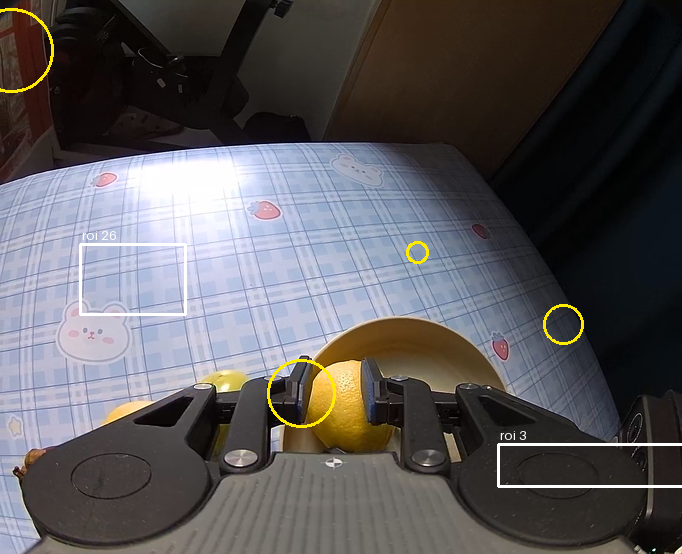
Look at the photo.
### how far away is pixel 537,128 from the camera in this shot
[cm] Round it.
41 centimeters

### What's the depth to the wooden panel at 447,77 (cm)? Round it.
38 centimeters

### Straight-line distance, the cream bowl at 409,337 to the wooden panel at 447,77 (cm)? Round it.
40 centimeters

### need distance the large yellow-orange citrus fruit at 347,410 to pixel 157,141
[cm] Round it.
114 centimeters

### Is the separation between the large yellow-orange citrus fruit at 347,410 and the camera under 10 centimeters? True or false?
false

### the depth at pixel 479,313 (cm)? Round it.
30 centimeters

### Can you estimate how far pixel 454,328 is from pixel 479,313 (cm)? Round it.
4 centimeters

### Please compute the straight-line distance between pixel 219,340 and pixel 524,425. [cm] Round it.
20 centimeters

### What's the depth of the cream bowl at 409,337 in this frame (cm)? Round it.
24 centimeters

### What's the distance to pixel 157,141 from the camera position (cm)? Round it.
90 centimeters

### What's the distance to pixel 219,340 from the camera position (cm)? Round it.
21 centimeters

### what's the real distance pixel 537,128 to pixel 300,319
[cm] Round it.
51 centimeters

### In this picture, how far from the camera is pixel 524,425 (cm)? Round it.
7 centimeters

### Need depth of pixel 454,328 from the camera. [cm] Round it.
28 centimeters

